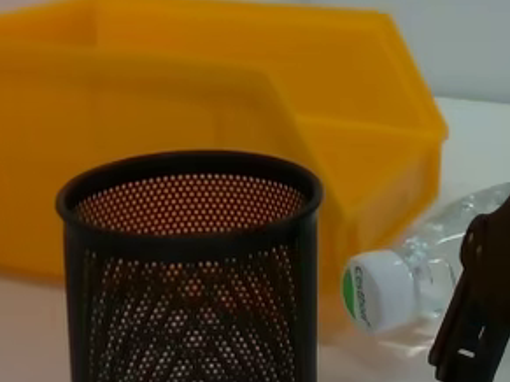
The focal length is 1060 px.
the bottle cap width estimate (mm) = 30
